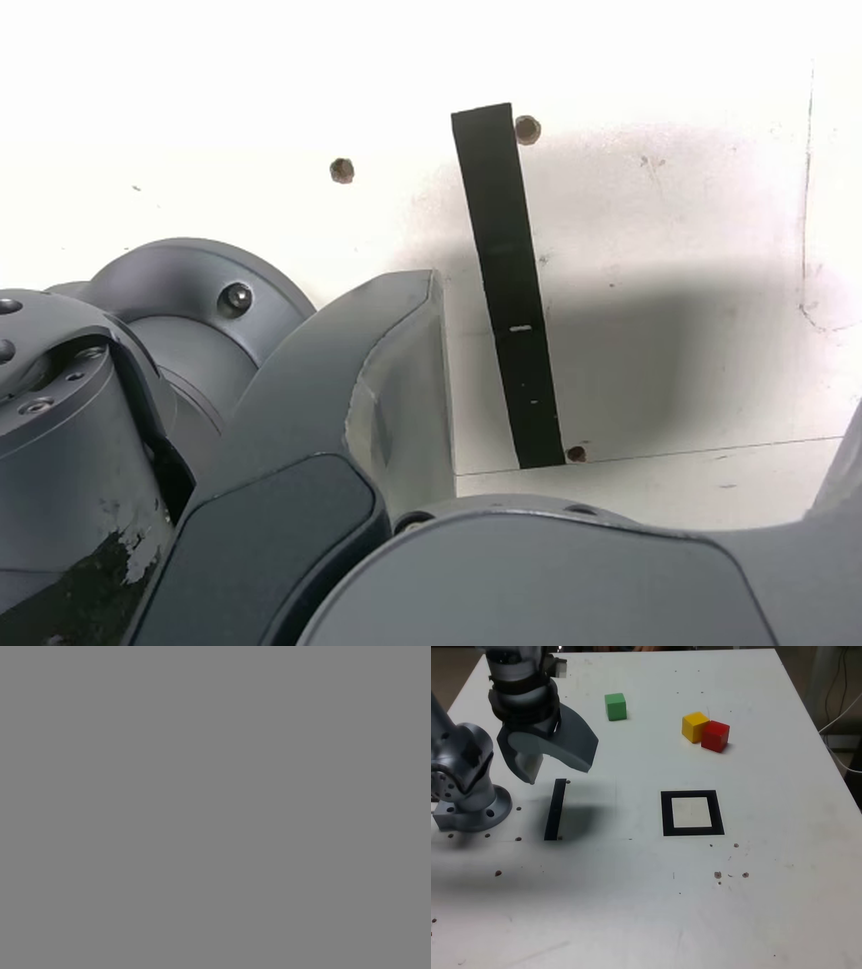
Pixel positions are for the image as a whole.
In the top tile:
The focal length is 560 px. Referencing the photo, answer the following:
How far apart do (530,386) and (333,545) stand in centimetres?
16.9

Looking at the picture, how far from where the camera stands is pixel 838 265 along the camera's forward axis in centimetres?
19.2

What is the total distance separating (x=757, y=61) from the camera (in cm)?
16.8

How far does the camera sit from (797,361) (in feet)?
0.69

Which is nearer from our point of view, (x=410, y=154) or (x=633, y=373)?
(x=410, y=154)

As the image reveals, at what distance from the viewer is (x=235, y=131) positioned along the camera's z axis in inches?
7.53

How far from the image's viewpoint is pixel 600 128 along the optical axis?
0.18 m

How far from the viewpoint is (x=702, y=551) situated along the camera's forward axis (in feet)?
0.18

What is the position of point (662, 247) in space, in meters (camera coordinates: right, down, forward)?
(0.082, -0.027, 0.195)

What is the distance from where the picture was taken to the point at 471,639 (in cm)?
5.0

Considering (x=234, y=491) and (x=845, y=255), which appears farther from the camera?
(x=845, y=255)

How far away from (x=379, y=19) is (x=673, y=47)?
0.09 meters

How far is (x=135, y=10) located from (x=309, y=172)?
7.1 cm

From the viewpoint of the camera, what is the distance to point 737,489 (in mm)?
238

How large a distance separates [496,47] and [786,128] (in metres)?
0.10

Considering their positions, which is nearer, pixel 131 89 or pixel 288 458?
pixel 288 458

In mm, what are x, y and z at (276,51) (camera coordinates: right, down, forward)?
(-50, -87, 179)
